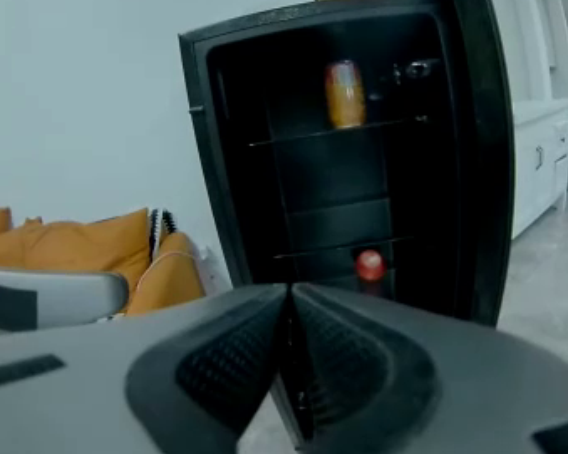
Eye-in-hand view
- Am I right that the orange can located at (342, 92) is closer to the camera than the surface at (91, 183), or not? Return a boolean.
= True
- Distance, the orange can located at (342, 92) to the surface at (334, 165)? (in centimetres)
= 25.1
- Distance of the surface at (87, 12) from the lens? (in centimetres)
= 64.0
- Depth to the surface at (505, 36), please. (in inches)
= 55.1
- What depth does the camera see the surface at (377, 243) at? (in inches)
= 26.3
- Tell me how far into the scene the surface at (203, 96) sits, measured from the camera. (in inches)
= 11.2
